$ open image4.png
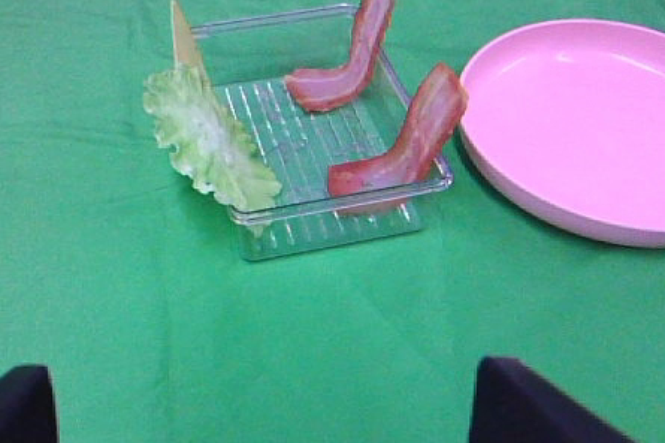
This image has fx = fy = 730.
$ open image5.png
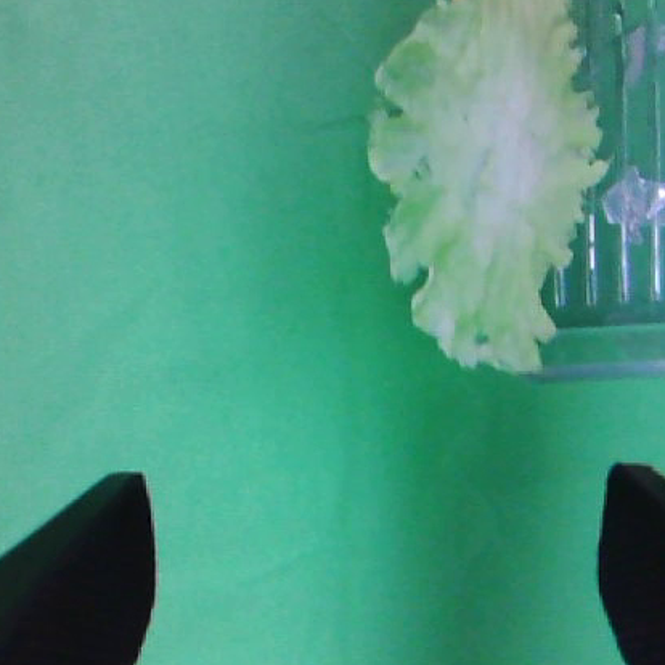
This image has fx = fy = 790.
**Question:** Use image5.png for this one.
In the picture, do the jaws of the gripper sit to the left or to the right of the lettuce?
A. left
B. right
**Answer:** A

